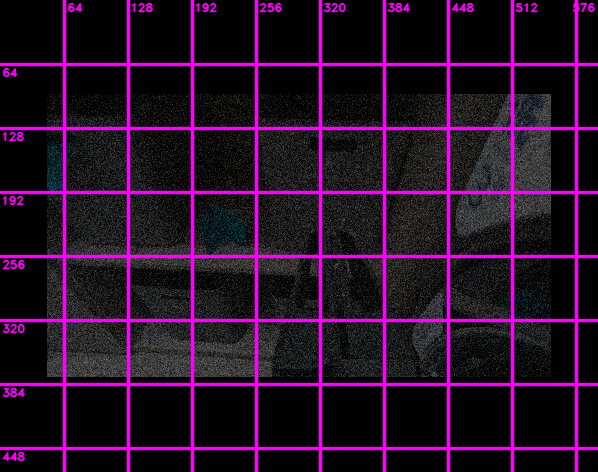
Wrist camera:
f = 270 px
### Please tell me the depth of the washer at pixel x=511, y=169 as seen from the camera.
201 mm

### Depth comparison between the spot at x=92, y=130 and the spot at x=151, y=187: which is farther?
the spot at x=151, y=187

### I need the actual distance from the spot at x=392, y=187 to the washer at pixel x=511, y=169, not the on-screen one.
287 mm

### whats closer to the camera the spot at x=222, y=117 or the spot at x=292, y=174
the spot at x=292, y=174

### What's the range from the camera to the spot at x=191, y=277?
867 mm

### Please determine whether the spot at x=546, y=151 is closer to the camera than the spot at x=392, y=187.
yes

